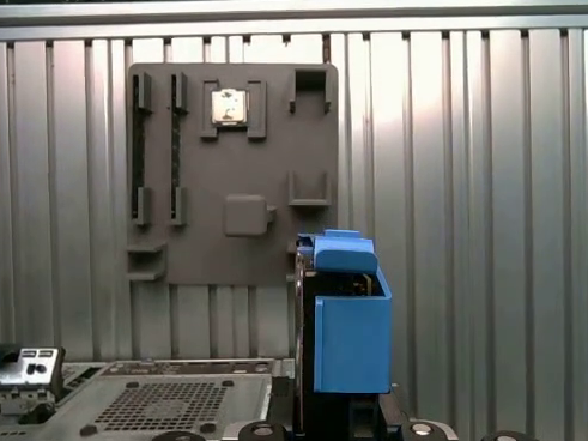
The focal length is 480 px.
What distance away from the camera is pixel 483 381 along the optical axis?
47.2 centimetres

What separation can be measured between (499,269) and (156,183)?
35.2 centimetres

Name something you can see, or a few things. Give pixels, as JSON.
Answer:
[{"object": "grey fixture plate", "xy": [234, 187]}]

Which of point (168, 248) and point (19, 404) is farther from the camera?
point (168, 248)

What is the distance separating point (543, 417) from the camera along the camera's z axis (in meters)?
0.470

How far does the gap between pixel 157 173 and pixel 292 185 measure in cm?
13.4

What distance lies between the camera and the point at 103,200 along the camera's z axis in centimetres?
48.0

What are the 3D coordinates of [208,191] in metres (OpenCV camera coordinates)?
(-0.083, -0.029, 0.469)

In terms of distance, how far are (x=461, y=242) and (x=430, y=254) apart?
3.4 cm

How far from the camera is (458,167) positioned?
470mm

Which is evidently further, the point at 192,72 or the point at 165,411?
the point at 192,72

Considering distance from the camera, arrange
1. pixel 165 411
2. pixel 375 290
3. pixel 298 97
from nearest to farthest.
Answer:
1. pixel 375 290
2. pixel 165 411
3. pixel 298 97

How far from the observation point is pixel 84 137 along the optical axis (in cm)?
47.9

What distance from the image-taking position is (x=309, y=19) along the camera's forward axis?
1.547 ft

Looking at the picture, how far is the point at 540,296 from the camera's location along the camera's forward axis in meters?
0.469

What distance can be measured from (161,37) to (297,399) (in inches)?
17.24

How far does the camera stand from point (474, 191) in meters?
0.470

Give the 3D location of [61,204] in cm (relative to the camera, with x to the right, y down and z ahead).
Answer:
(-23.5, -1.6, 48.2)
